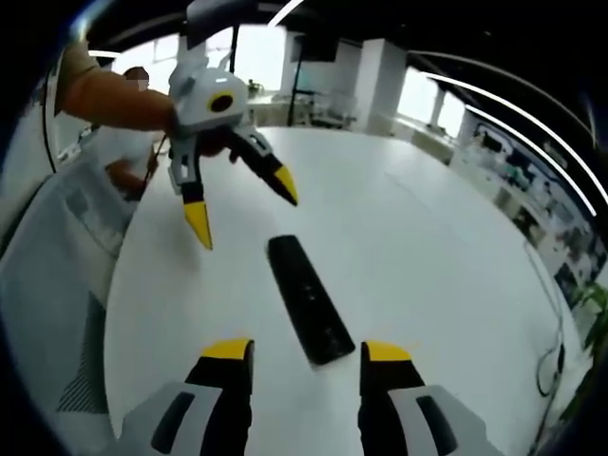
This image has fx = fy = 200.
For my lab report, what is the width of the remote? Measure in metres.
Answer:
I'd say 0.041 m.
Can you tell how far the table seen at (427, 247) is from the camera? Measure in metres.
Answer:
I'd say 0.284 m.
